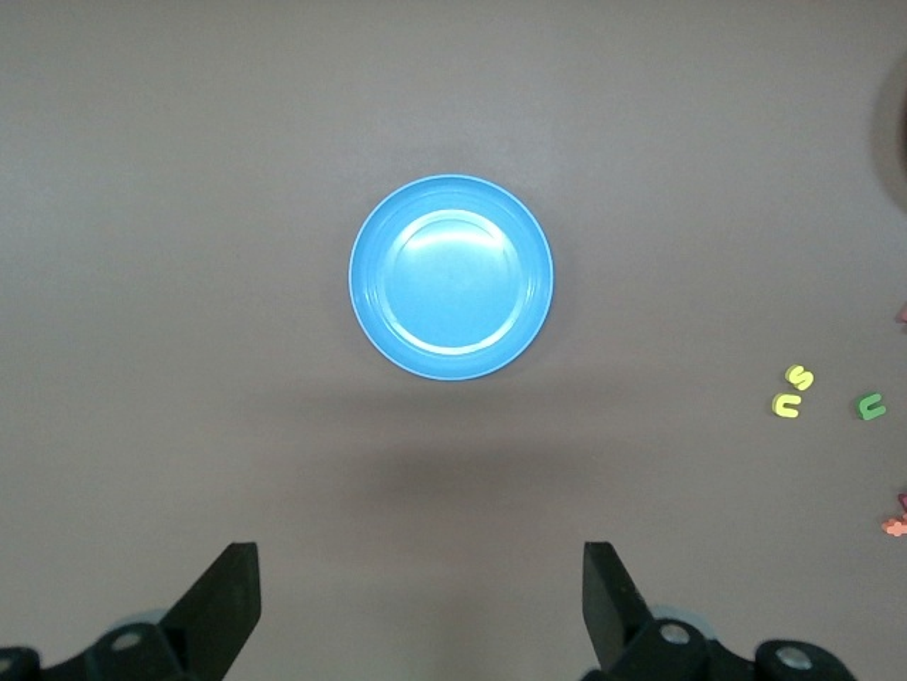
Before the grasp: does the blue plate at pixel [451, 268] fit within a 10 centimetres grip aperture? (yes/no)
No
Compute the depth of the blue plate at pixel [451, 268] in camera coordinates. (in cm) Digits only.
54.5
